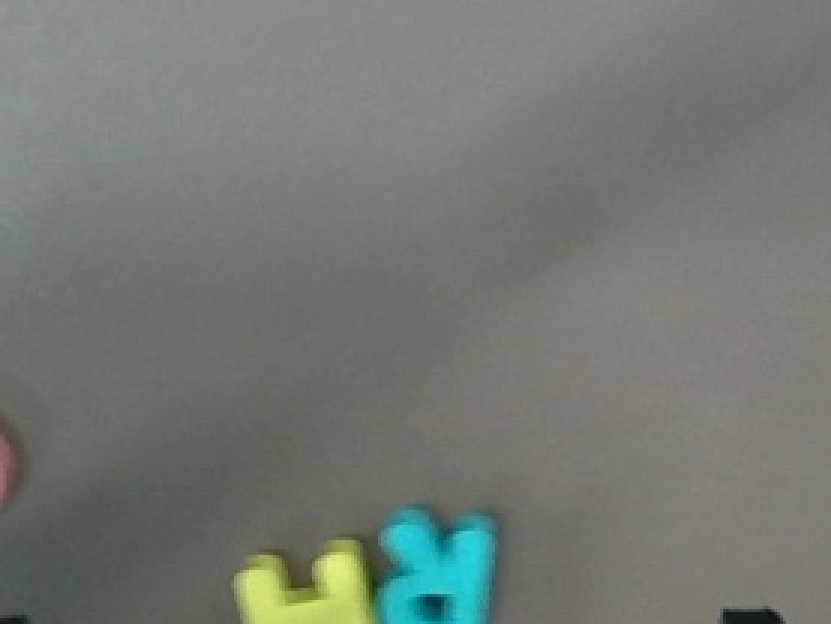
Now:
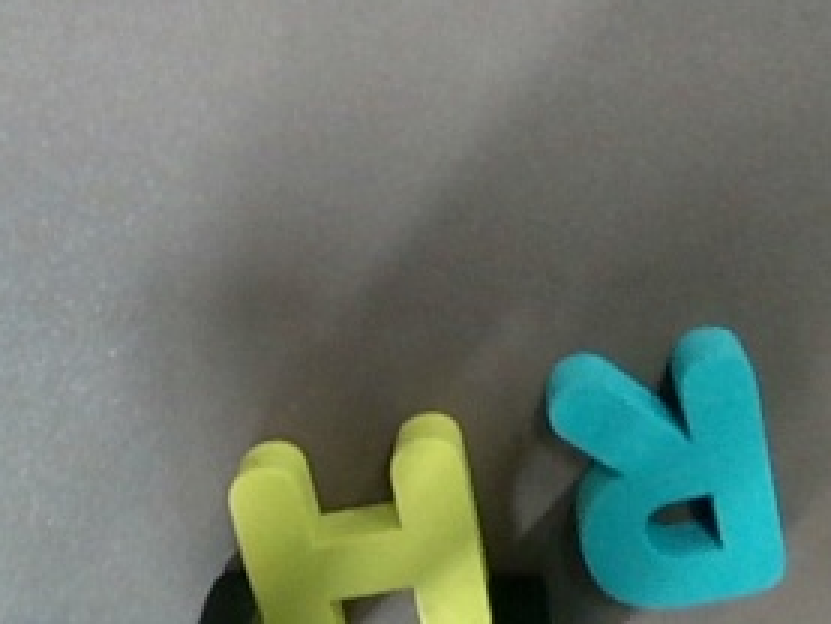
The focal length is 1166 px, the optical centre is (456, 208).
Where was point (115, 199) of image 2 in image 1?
[216, 361]
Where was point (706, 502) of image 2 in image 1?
[445, 598]
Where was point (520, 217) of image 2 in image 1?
[406, 434]
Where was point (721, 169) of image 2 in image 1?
[508, 443]
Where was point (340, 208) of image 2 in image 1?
[323, 401]
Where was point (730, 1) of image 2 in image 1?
[537, 370]
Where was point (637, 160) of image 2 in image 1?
[470, 426]
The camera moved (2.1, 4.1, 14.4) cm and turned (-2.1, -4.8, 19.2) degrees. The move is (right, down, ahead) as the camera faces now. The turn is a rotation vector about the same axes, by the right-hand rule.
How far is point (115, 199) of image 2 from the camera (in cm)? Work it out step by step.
Same point in image 1: (216, 361)
Lens distortion: small
With the camera's turn undone = (216, 361) rotated by (2.1, 4.8, -19.2) degrees = (371, 370)
Disparity in x = 371 - 115 = 256 px
Pixels from centre = 371 - 456 = -85 px
Depth = (focal length * move right - pixels from centre * move ahead) / disparity = (1166 * 2.1 - (-85) * 14.4) / 256 = (2448.6 - (-1224)) / 256 = 3672.6 / 256 = 14.3 cm
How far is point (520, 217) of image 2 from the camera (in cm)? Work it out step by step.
Same point in image 1: (406, 434)
Lens distortion: small
With the camera's turn undone = (406, 434) rotated by (2.1, 4.8, -19.2) degrees = (572, 379)
Disparity in y = 379 - 217 = 162 px
Pixels from centre = 379 - 208 = 171 px
Depth = (focal length * move down - pixels from centre * move ahead) / disparity = (1166 * 4.1 - 171 * 14.4) / 162 = (4780.6 - 2462.4) / 162 = 2318.2 / 162 = 14.3 cm
